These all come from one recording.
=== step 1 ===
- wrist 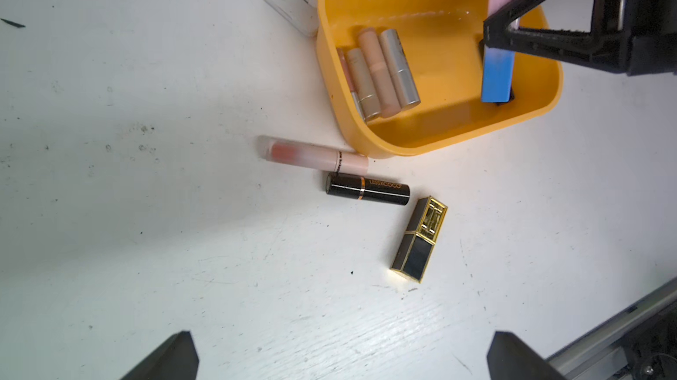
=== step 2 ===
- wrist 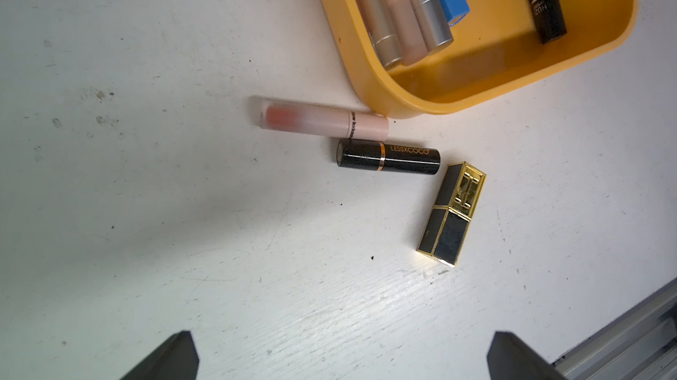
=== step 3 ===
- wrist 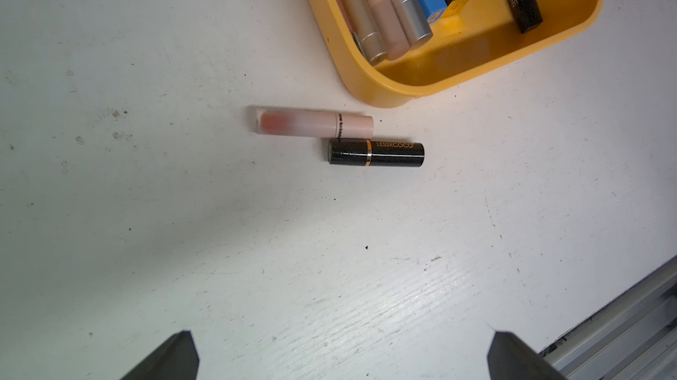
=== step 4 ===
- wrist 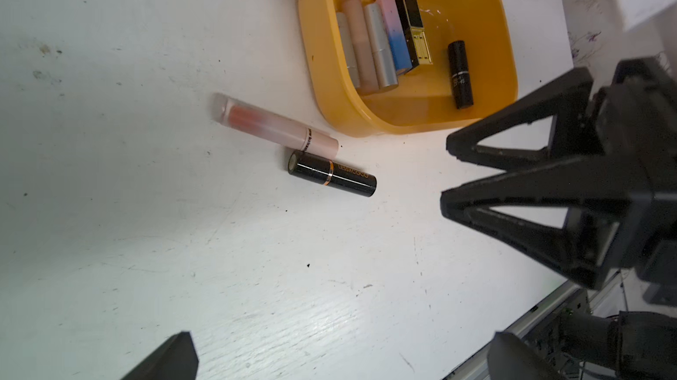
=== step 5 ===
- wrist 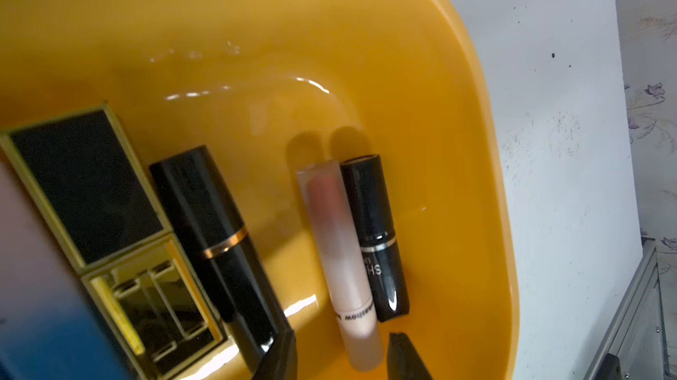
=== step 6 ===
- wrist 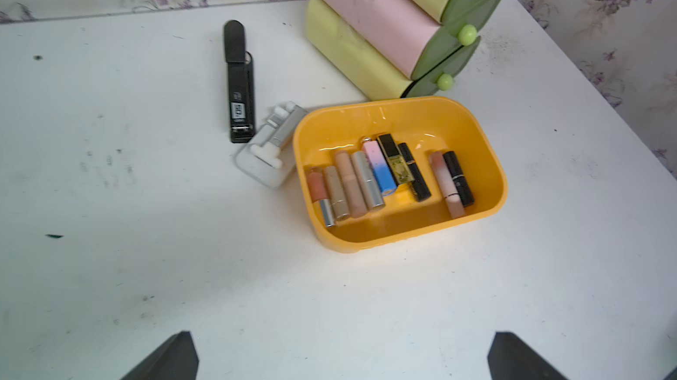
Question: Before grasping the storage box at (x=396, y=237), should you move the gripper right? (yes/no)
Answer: yes

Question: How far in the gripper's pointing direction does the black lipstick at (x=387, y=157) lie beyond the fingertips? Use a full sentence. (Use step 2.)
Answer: The forward distance from the fingertips along the approach axis to the black lipstick at (x=387, y=157) is 13.5 cm.

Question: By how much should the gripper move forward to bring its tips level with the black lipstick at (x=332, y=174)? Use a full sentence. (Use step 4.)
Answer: The forward offset of the black lipstick at (x=332, y=174) from the gripper's fingertips along the gripper's pointing direction is 15.3 cm.

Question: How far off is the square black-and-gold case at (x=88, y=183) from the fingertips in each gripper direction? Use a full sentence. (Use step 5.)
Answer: The move that takes the tool tip to the square black-and-gold case at (x=88, y=183), in its own frame, is 7.0 cm to the left, 5.3 cm up and 0.7 cm forward.

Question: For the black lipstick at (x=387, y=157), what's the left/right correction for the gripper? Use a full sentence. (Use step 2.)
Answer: To be in line with the black lipstick at (x=387, y=157), the fingertips should slide 2.6 cm to the right.

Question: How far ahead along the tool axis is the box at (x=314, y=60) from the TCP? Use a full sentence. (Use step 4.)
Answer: Along where the gripper points, the separation between its tips and the box at (x=314, y=60) is 18.8 cm.

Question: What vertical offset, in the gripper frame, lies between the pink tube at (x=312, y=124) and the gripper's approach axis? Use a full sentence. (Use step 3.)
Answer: In the eye-in-hand camera, the up/down gap between the gripper's aim and the pink tube at (x=312, y=124) is 2.4 cm up.

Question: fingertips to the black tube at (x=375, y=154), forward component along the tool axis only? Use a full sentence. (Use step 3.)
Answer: The remaining forward travel before the fingers are even with the black tube at (x=375, y=154) is 15.4 cm.

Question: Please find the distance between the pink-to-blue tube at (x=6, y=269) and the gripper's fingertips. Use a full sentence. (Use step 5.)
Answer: The straight-line distance between the gripper tips and the pink-to-blue tube at (x=6, y=269) is 9.3 cm.

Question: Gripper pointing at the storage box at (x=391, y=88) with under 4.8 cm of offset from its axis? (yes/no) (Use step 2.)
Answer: no

